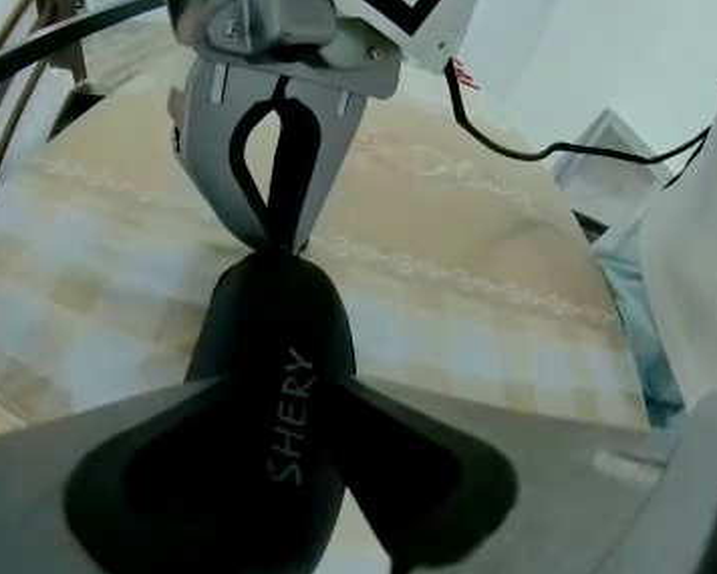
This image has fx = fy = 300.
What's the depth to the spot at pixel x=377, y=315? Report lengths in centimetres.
20 cm
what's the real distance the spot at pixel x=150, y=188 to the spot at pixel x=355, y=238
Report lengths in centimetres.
16 cm
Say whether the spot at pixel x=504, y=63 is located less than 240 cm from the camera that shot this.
yes
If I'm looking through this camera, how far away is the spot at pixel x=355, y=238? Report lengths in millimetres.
226 mm
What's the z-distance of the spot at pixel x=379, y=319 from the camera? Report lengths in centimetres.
20 cm
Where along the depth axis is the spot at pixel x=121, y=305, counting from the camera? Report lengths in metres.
0.14 m
